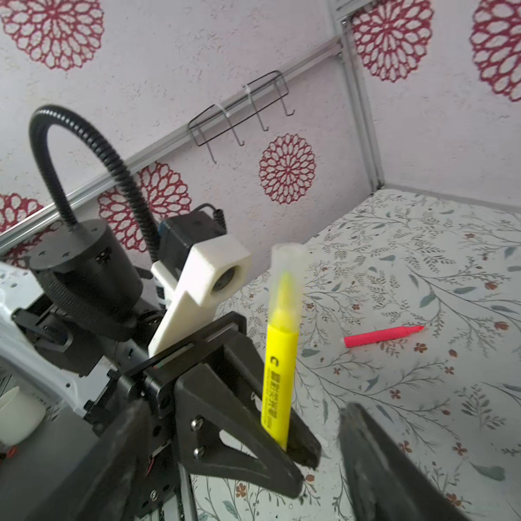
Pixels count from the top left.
Input: Is it wrong to say the red-pink pen at (392,333) isn't to the right of the bright yellow pen at (288,254)? Return JSON.
Output: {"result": "yes"}
Input: Is the red-pink pen at (392,333) in the direction the gripper goes when it moves right in the camera image? Return JSON.
Output: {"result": "yes"}
Input: If both were identical tools, which would look larger to this wrist camera, the bright yellow pen at (288,254) or the red-pink pen at (392,333)? Return JSON.
Output: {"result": "the bright yellow pen"}
Input: If the camera's view of one object were obstructed by the other after lining them up, which would be doing the obstructing, the red-pink pen at (392,333) or the bright yellow pen at (288,254)? Return JSON.
Output: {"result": "the bright yellow pen"}
